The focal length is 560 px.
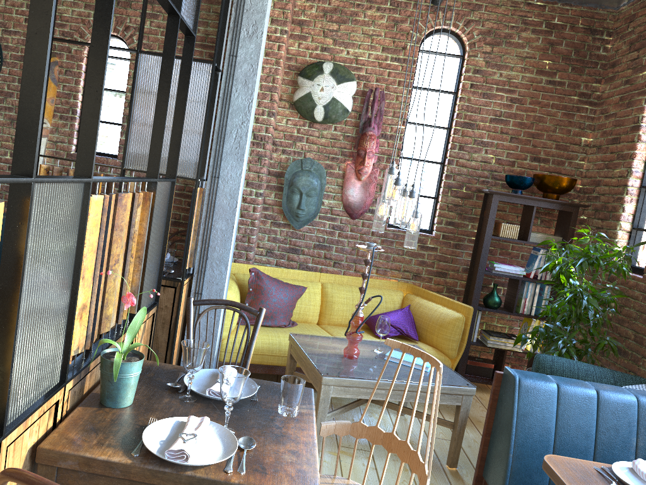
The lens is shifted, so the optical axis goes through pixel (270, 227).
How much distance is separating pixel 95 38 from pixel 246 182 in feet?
10.1

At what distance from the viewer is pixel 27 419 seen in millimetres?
1388

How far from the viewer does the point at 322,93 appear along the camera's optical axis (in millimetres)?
4697

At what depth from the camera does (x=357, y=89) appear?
4.81m

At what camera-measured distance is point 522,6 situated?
4.68m

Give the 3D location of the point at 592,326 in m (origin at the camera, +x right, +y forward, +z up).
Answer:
(2.21, 3.81, -0.67)

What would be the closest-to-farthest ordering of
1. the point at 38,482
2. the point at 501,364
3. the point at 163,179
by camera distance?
the point at 38,482
the point at 163,179
the point at 501,364

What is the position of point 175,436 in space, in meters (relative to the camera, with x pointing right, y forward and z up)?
(-0.27, 1.61, -0.60)

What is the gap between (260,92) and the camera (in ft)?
14.8

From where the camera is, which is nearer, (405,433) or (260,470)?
(260,470)

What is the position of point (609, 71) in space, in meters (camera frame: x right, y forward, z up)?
(2.81, 4.61, 1.30)

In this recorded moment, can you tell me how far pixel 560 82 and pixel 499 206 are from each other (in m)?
1.15

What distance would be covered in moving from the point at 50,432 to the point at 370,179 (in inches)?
146

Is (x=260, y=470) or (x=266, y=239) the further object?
(x=266, y=239)

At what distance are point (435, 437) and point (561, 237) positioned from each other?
2095mm

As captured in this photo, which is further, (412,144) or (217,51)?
(412,144)

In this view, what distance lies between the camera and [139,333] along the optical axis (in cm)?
242

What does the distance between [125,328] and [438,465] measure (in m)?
2.12

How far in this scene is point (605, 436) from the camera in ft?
7.72

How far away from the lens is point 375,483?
2933 millimetres

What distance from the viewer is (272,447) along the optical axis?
5.38 ft

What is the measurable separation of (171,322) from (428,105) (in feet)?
10.0

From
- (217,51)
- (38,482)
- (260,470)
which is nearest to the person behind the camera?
(38,482)
